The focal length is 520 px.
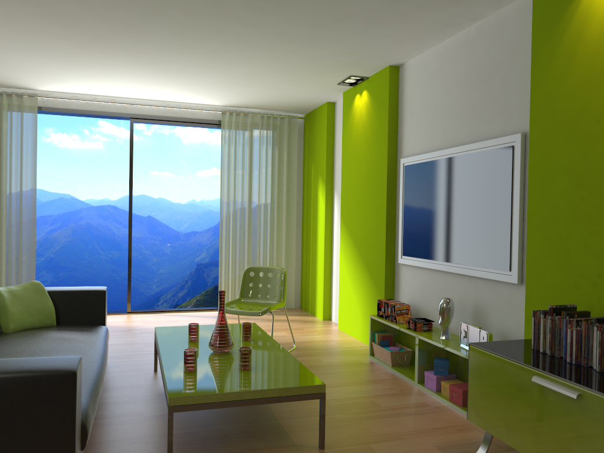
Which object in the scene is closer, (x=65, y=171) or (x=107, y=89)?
(x=107, y=89)

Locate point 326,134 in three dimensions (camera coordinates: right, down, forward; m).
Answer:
(0.29, -1.11, 6.29)

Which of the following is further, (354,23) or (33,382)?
(354,23)

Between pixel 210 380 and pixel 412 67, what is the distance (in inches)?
126

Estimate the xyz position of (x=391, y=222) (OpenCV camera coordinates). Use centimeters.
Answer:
(83, -4, 480)

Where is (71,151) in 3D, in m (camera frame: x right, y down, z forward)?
(-5.22, -1.69, 11.81)

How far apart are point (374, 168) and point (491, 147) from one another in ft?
5.35

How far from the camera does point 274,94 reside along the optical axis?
5973 mm

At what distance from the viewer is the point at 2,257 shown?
19.4 feet

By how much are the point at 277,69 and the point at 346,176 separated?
54.6 inches

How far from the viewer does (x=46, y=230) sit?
11.6 metres

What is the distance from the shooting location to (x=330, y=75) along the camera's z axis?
5.15 m

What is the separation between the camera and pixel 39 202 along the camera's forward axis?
1150 cm

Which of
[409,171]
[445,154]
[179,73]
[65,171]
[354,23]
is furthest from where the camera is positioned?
[65,171]

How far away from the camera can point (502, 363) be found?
2.50m

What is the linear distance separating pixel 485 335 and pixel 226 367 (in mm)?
1603

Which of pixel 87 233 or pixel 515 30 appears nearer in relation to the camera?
pixel 515 30

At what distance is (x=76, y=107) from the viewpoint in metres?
6.26

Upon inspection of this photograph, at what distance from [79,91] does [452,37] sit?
13.8ft

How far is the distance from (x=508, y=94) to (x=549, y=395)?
198 centimetres

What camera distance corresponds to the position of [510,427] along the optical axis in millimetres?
2438

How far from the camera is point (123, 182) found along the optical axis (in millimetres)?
12287

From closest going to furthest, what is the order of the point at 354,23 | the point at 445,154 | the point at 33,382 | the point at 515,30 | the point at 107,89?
1. the point at 33,382
2. the point at 515,30
3. the point at 354,23
4. the point at 445,154
5. the point at 107,89
